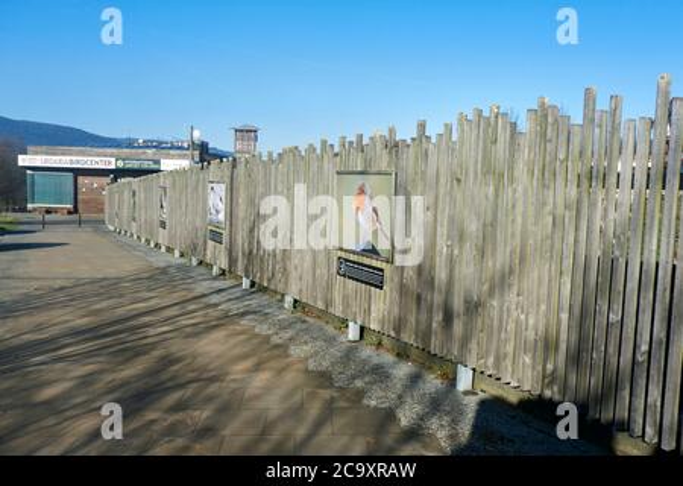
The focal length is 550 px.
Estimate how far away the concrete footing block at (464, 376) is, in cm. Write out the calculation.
Edge pixels: (464, 364), (462, 392)
Real size ≈ 29.9 cm
Size in pixels = sqrt((464 - 462)^2 + (392 - 364)^2) = 28 px
Distance from the camera = focal length * real size / size in pixels = 550 * 29.9 / 28 = 587.3 cm
